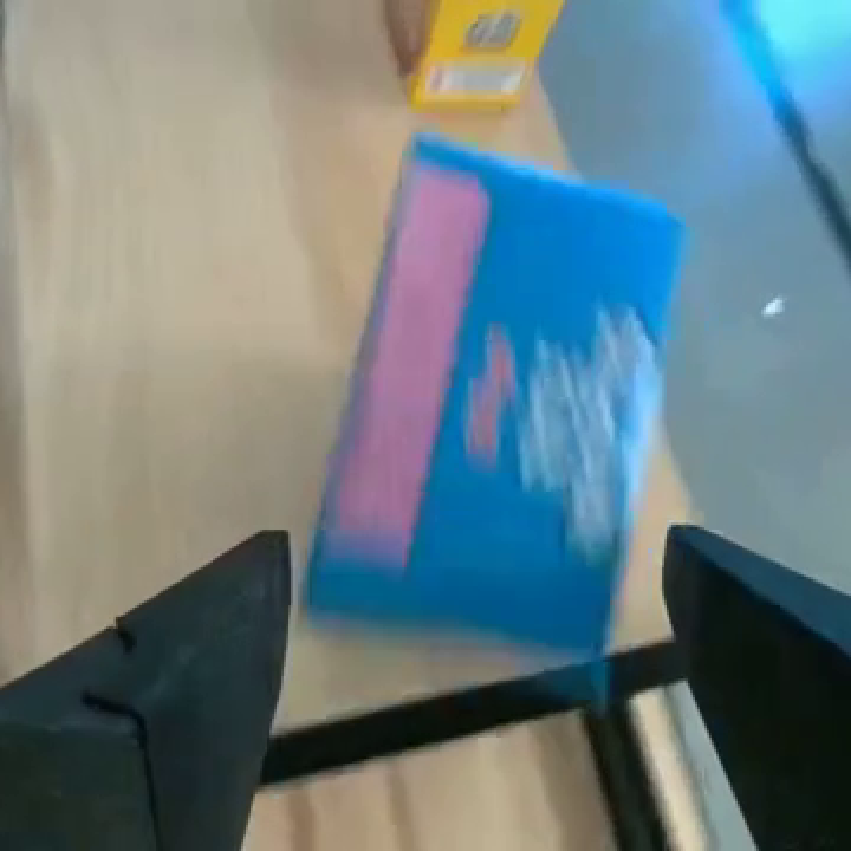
fingertips → the yellow box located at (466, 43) ... 8.8 in.
